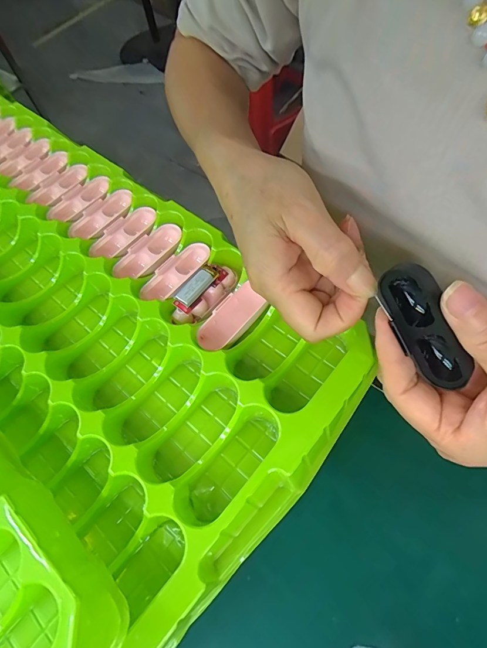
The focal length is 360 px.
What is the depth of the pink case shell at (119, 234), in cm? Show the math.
Endpoints: (93, 257), (151, 207)
Real size: about 6.1 cm
Apparent size = sqrt((151 - 93)^2 + (257 - 207)^2) = 77 px
Depth = focal length * real size / apparent size = 360 * 6.1 / 77 = 28.5 cm
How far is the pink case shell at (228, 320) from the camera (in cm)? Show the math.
Endpoints: (201, 348), (257, 293)
Real size: about 5.5 cm
Apparent size = sqrt((257 - 201)^2 + (348 - 293)^2) = 78 px
Depth = focal length * real size / apparent size = 360 * 5.5 / 78 = 25.4 cm
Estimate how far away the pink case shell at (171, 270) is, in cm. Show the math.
Endpoints: (146, 300), (203, 243)
Real size: about 6.1 cm
Apparent size = sqrt((203 - 146)^2 + (300 - 243)^2) = 81 px
Depth = focal length * real size / apparent size = 360 * 6.1 / 81 = 27.1 cm
